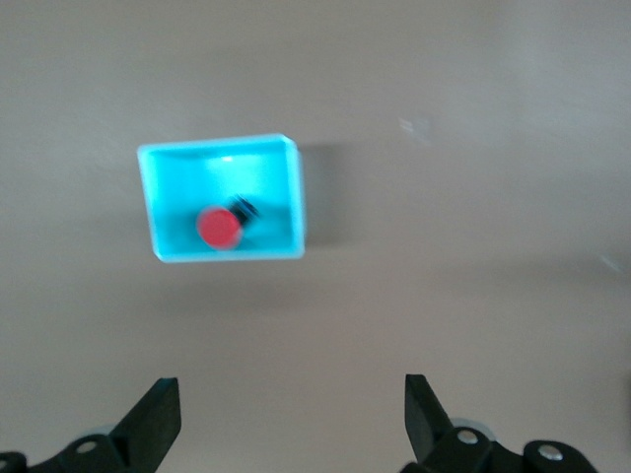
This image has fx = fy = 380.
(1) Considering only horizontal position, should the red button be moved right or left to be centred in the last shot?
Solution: right
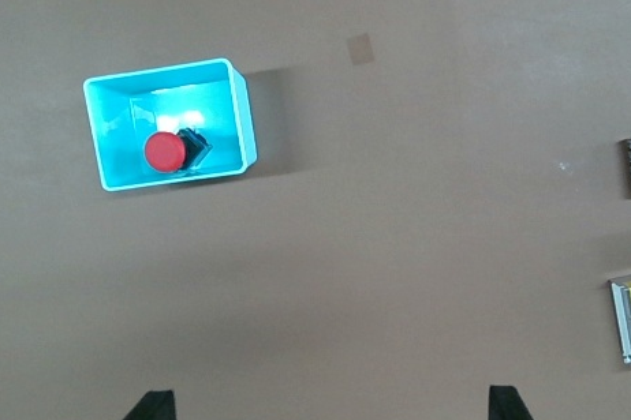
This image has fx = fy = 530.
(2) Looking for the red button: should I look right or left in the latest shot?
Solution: left
